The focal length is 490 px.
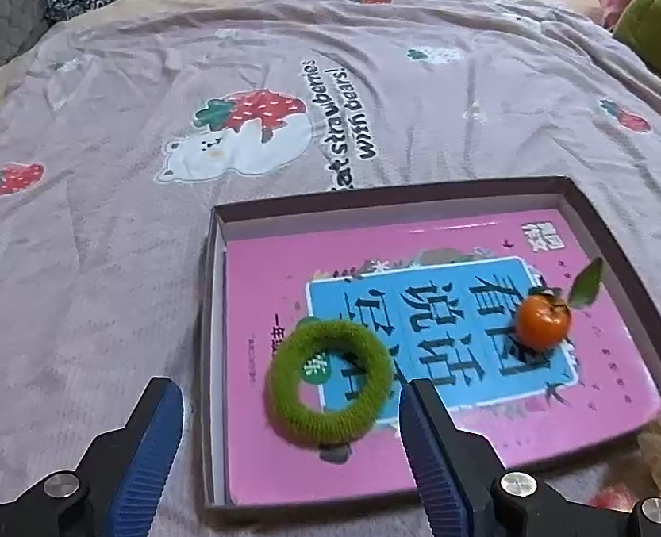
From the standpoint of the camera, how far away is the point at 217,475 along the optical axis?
9.37 inches

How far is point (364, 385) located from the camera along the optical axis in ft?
0.905

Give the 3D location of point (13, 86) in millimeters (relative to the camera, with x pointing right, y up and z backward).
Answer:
(-467, 272, -583)

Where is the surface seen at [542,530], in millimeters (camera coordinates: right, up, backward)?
(35, -42, -66)

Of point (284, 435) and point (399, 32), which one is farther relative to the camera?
point (399, 32)

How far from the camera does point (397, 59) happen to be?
1.903ft

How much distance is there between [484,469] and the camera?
3.33 inches

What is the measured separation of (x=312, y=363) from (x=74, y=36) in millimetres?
769

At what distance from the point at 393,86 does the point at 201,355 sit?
391 millimetres

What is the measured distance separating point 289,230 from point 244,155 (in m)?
0.114

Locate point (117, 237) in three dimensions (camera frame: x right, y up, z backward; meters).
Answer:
(-0.174, 0.025, -0.374)

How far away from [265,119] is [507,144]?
249 millimetres

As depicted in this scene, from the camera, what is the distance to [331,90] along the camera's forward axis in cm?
52.7

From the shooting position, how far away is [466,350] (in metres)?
0.307

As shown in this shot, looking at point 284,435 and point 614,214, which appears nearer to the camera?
point 284,435

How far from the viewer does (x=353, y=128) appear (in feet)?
1.563

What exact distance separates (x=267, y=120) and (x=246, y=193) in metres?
0.113

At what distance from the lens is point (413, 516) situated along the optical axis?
9.23 inches

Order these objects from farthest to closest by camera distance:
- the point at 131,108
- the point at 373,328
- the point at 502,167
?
the point at 131,108, the point at 502,167, the point at 373,328

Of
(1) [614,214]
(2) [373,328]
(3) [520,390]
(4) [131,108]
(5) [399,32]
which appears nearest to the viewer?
(3) [520,390]

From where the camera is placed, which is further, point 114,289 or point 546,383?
point 114,289

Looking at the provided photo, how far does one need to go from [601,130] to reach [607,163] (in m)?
0.065

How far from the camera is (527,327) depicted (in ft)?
0.971
